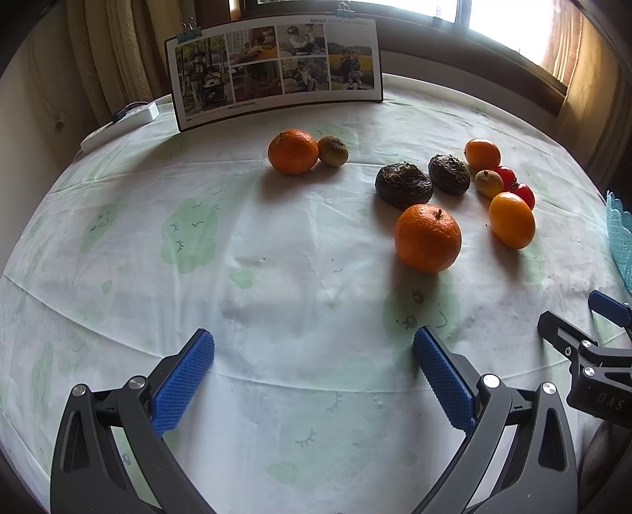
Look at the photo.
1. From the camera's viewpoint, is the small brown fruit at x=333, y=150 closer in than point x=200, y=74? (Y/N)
Y
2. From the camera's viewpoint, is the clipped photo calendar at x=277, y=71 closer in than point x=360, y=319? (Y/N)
N
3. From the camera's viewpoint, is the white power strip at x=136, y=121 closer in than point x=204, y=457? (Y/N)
N
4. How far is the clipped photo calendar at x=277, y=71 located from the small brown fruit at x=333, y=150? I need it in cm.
18.0cm
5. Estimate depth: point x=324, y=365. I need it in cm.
10.5cm
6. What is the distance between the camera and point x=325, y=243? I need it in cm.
14.4cm
